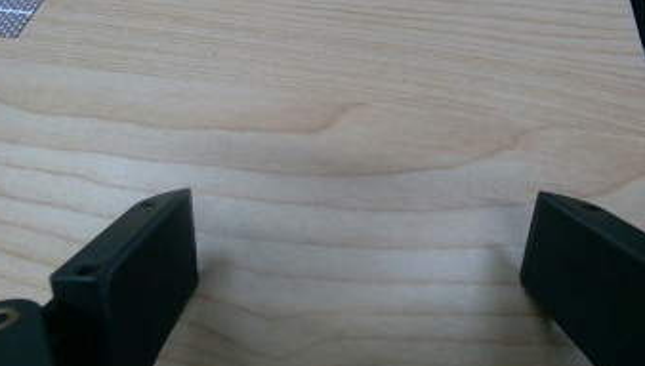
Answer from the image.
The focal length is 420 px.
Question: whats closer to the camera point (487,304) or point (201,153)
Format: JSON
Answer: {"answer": "point (487,304)"}

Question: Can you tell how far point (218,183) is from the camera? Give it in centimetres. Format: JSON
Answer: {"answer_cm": 12.1}

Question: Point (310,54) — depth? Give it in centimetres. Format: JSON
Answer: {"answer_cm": 14.6}

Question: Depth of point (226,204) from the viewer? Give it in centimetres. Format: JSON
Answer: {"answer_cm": 11.7}

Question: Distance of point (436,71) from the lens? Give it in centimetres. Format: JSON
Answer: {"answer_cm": 14.3}

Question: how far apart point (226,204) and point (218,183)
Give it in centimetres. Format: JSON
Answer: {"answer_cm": 0.7}

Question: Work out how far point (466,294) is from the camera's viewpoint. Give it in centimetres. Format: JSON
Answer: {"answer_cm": 10.5}

